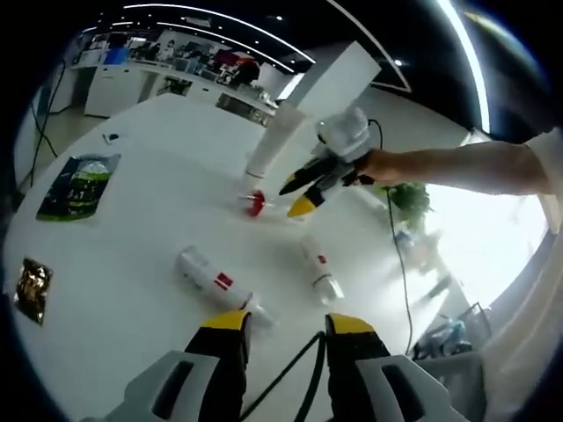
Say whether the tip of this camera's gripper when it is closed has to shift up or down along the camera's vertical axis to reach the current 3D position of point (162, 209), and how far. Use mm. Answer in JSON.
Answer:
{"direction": "up", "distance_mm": 78}

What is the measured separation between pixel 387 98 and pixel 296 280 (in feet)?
11.970

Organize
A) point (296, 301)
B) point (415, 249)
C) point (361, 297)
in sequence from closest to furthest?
point (296, 301) → point (361, 297) → point (415, 249)

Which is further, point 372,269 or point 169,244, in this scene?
point 372,269

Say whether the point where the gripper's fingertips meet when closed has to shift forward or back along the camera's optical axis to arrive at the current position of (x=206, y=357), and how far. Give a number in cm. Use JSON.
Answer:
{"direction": "back", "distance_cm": 6.6}

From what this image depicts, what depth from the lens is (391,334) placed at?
296 mm

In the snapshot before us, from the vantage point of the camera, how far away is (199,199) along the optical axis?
26.5 centimetres

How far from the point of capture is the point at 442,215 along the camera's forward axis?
1.722m

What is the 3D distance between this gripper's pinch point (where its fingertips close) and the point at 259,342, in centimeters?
8.6

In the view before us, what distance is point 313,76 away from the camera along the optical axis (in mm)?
2031

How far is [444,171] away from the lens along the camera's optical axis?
0.750 feet

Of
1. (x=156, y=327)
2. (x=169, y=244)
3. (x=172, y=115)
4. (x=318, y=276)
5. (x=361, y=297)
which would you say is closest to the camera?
(x=156, y=327)

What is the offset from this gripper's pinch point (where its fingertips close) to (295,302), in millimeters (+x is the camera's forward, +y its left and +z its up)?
(111, -9, -46)

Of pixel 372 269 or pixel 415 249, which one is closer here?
pixel 372 269

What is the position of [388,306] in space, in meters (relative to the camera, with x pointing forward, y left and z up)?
(0.366, -0.229, -0.177)

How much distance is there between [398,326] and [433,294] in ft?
1.846

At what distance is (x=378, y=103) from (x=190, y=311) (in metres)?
3.753

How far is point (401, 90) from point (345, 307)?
368.6cm

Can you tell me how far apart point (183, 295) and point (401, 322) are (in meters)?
0.453

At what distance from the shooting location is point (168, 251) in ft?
0.585

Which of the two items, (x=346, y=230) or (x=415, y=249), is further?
(x=415, y=249)

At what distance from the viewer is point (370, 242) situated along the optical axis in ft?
1.945

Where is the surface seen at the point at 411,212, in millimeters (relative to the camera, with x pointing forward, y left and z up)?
(870, -667, 100)

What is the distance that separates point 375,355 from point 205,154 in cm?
44.9

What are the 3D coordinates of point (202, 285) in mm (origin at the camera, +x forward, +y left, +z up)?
(160, 84, -53)

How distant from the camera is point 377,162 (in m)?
0.261

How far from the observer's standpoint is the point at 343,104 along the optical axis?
225.3cm
